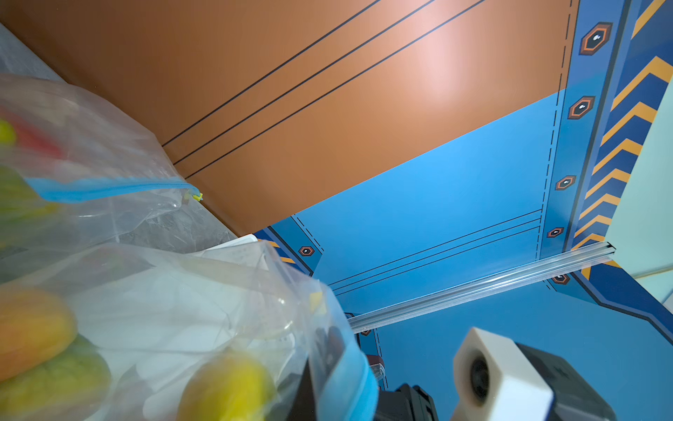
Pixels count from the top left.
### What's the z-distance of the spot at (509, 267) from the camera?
31.5 in from the camera.

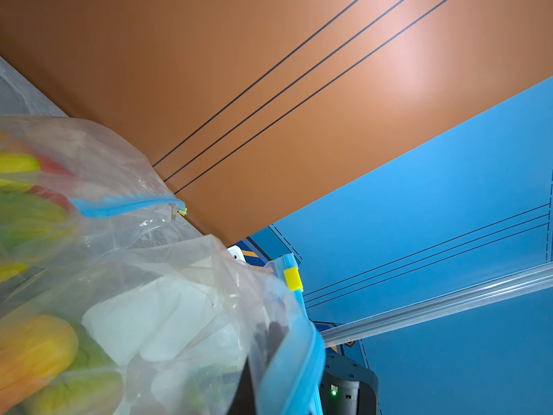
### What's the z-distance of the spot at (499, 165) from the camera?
20.2 in from the camera.

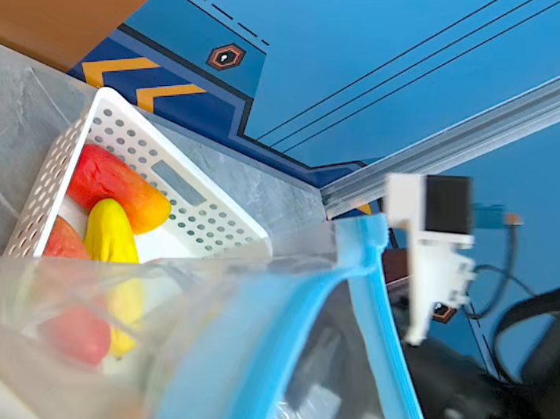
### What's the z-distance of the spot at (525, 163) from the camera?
34.9 in from the camera.

